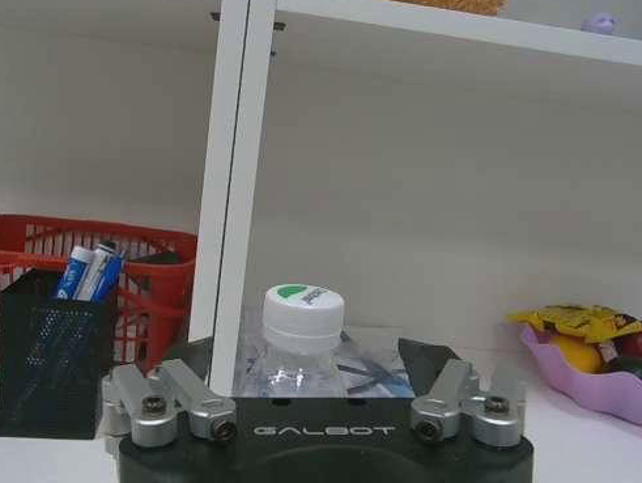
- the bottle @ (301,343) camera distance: 7.8 inches.
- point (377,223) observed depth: 25.4 inches.
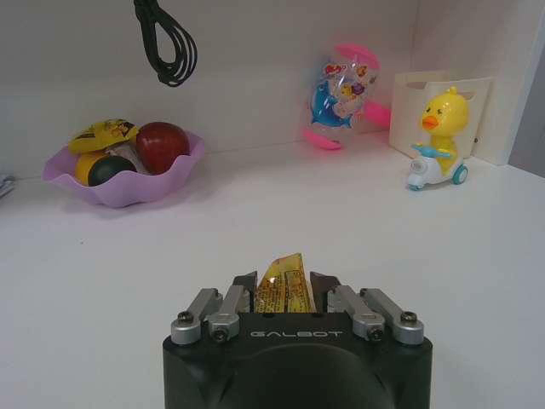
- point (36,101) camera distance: 20.0 inches.
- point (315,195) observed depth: 17.4 inches.
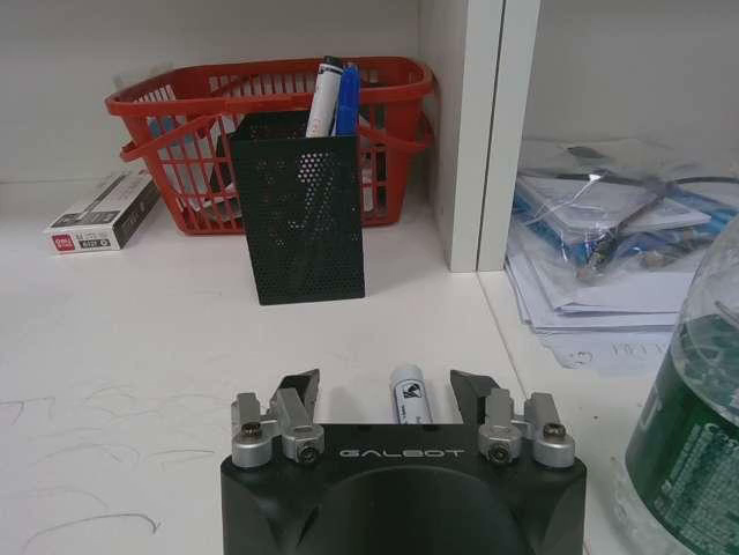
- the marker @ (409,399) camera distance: 8.3 inches.
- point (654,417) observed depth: 5.6 inches.
